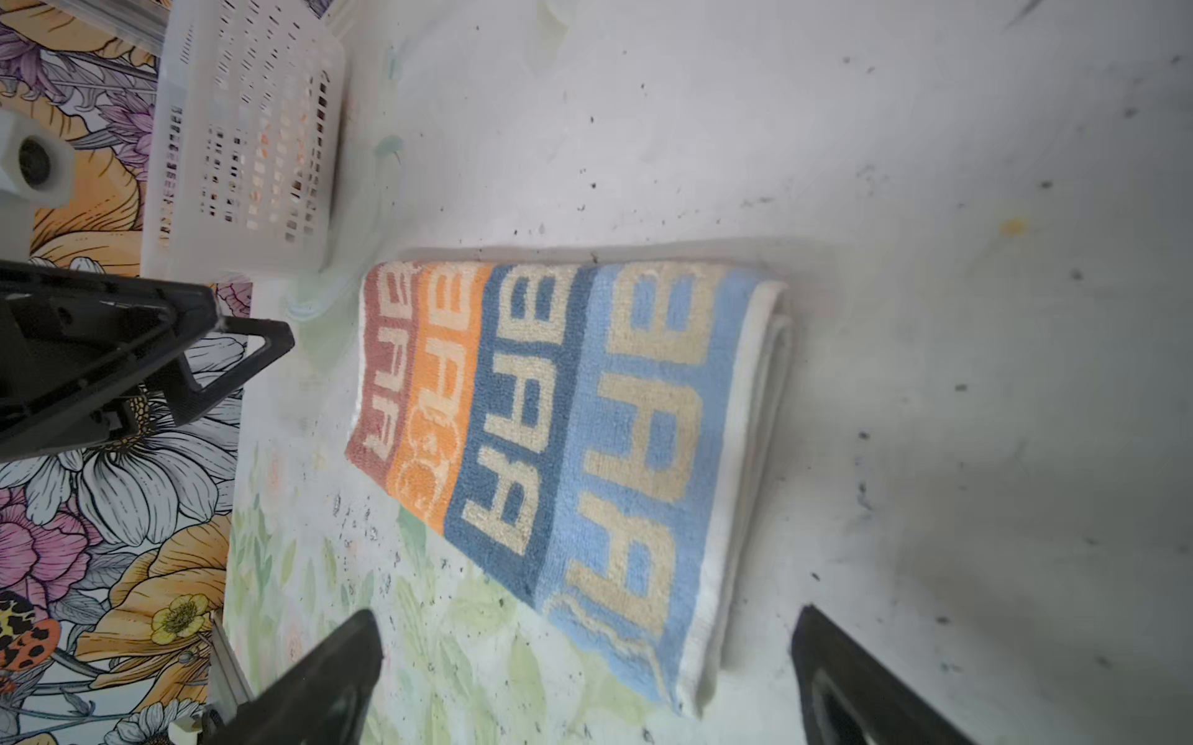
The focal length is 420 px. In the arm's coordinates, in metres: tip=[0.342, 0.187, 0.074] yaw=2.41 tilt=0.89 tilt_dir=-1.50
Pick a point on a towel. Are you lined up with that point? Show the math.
Towel: at (569, 397)
Spot straight below the gripper: (681, 580)
Offset right in the picture ≈ -0.044 m
Offset up in the picture ≈ 0.056 m
Picture right, in the arm's axes = (cos(yaw), sin(yaw)) = (cos(2.41), sin(2.41)) = (-0.744, 0.668)
Picture up, in the arm's axes = (-sin(yaw), cos(yaw)) = (-0.668, -0.744)
Move = offset right * picture right + offset up * picture up = -0.044 * (-0.744, 0.668) + 0.056 * (-0.668, -0.744) = (-0.005, -0.071) m
Target = tip + move = (0.342, 0.187) + (-0.005, -0.071) = (0.337, 0.116) m
Distance to move = sqrt((-0.005)^2 + (-0.071)^2) = 0.071 m
Lined up (within 0.02 m)? 0.071 >= 0.02, so no
